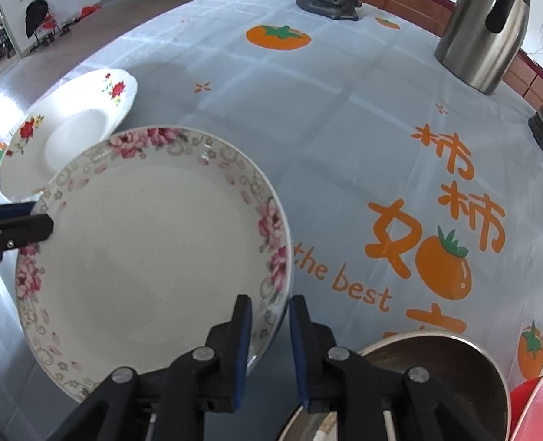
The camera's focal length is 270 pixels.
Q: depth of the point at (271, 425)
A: 11.9 cm
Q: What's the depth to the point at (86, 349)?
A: 11.3 cm
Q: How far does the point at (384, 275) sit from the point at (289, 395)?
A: 9.8 cm
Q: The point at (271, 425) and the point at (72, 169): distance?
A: 20.8 cm
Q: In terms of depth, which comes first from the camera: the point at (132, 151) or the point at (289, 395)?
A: The point at (289, 395)
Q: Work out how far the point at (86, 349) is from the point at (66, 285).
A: 4.4 cm
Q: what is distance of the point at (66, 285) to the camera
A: 12.9 cm
